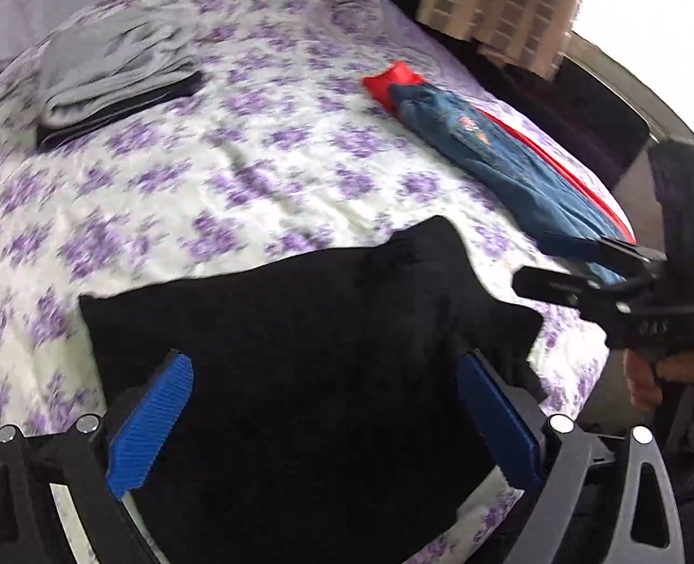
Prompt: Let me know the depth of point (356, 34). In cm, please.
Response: Approximately 57.7 cm

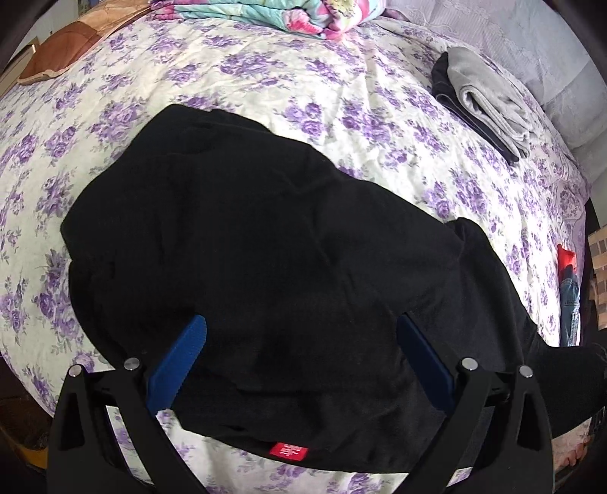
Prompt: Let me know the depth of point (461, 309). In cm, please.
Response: Approximately 15.9 cm

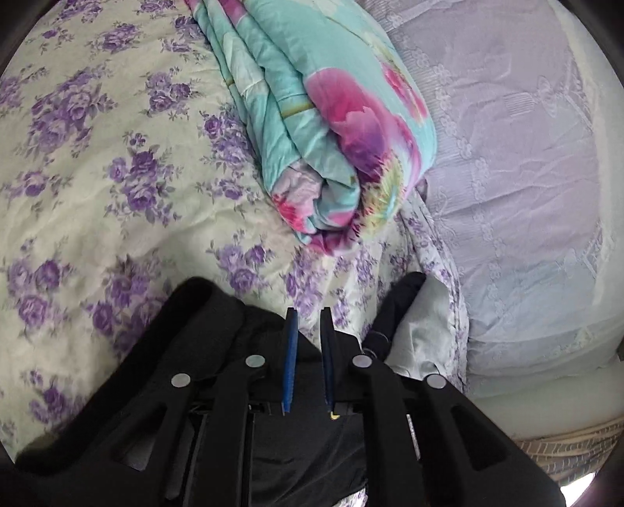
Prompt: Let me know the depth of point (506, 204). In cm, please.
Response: Approximately 42.5 cm

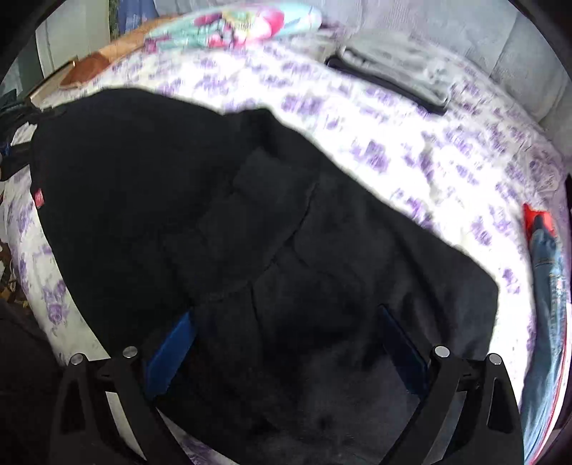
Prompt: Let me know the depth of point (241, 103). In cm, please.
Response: Approximately 22.5 cm

